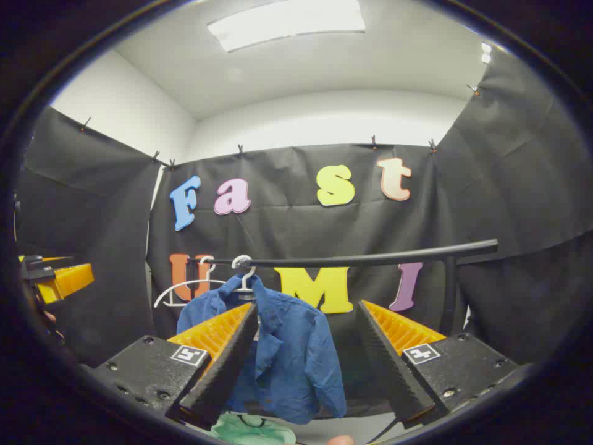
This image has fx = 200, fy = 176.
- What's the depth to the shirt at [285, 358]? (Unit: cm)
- approximately 35.4 centimeters
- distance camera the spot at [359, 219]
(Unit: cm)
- approximately 91.3 centimeters
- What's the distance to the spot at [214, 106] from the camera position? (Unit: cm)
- approximately 182.3 centimeters
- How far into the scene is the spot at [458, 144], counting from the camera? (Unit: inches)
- approximately 30.3 inches
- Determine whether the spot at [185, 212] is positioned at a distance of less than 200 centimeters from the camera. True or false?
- true
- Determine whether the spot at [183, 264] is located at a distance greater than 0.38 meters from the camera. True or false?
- true
